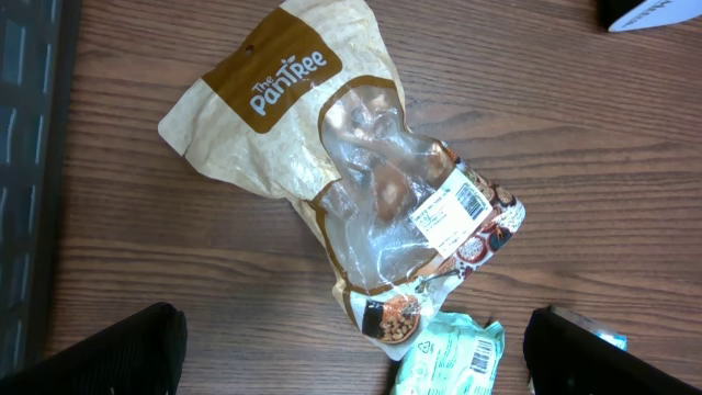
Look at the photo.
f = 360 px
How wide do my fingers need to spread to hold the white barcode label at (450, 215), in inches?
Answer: The breadth of the white barcode label at (450, 215) is about 1.9 in.
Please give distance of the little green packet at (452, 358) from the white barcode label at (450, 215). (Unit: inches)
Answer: The direct distance between the little green packet at (452, 358) and the white barcode label at (450, 215) works out to 4.3 in.
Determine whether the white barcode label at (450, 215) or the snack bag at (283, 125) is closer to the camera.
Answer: Between the white barcode label at (450, 215) and the snack bag at (283, 125), the one closer to the camera is the snack bag.
